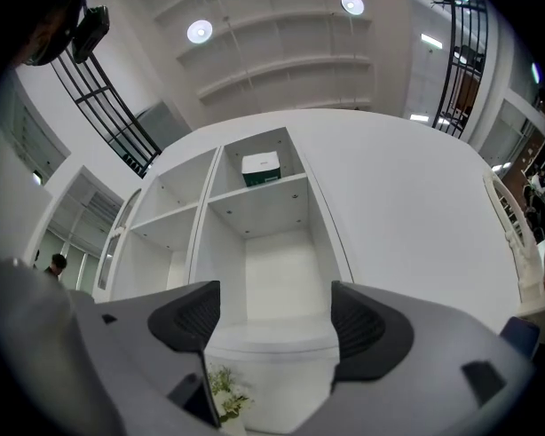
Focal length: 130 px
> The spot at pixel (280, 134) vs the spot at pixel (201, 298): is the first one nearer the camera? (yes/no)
No
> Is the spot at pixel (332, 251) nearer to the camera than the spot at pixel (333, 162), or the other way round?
The spot at pixel (332, 251)
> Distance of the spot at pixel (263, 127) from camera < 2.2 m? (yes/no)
Yes
